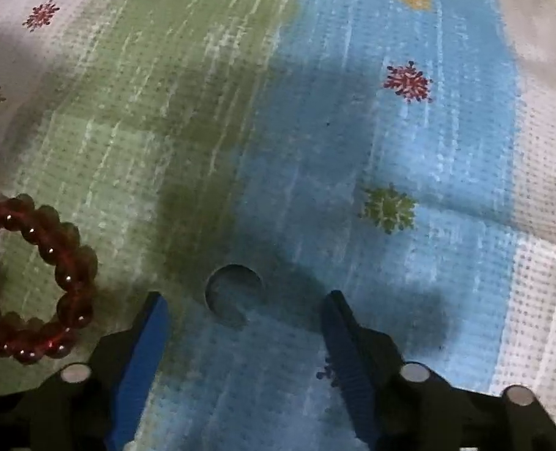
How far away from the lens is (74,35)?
14.6 cm

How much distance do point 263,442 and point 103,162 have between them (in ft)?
0.384

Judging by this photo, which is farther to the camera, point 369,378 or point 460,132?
point 460,132

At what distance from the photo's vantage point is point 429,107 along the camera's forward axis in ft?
0.482

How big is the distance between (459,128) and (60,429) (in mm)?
170

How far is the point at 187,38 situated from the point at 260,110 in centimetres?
5.1

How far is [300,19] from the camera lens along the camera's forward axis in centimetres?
15.6

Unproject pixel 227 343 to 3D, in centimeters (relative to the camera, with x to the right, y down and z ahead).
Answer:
(-1.6, 3.9, 11.8)

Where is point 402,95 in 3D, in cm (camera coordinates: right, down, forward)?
(5.4, -5.5, 14.7)

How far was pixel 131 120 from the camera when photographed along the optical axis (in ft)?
0.447

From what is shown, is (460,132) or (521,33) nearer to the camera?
(460,132)

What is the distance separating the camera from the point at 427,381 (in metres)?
0.075

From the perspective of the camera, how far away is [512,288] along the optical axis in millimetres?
130

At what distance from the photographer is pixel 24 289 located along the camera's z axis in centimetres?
11.6

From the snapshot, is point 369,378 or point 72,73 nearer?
point 369,378

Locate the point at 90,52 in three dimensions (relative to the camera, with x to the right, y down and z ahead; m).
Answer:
(-0.085, -0.080, 0.145)

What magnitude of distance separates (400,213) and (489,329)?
0.192 feet

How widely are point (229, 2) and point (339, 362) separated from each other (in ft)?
0.526

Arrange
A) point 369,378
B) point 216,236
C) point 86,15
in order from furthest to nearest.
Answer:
point 86,15, point 216,236, point 369,378

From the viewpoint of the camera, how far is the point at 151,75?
14.3 cm

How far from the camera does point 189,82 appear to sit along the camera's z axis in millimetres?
143

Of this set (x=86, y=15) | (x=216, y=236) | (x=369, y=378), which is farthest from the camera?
(x=86, y=15)

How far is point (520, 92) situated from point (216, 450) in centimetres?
20.7
